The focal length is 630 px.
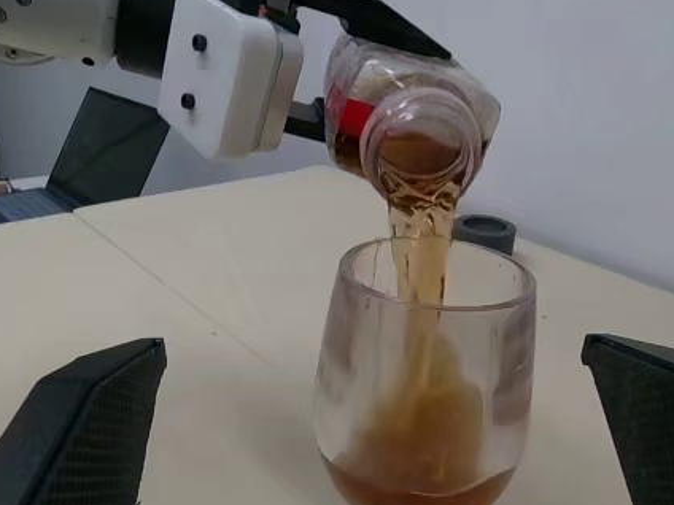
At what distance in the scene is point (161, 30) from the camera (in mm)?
236

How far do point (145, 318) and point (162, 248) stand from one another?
0.443 feet

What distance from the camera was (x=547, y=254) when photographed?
65.8 centimetres

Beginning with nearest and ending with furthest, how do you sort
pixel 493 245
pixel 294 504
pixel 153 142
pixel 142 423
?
pixel 142 423
pixel 294 504
pixel 493 245
pixel 153 142

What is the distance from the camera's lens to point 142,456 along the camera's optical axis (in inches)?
3.45

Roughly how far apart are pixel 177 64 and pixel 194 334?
29.0 cm

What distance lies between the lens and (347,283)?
18.2cm

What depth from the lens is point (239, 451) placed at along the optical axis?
34.4 cm

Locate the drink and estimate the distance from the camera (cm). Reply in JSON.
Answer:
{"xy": [417, 258], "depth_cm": 20.1}

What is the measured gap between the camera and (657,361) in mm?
84

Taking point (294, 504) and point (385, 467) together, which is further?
point (294, 504)

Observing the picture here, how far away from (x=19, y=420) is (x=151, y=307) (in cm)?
44.3

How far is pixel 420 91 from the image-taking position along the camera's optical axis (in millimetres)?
200

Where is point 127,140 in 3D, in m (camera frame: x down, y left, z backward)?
(-0.167, 0.312, -0.931)

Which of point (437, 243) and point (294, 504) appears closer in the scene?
point (437, 243)

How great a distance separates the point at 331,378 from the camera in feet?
0.632

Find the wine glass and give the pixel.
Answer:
[425, 396]

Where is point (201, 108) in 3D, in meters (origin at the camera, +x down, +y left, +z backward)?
(-0.045, 0.043, -0.199)

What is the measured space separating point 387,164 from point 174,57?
77 mm
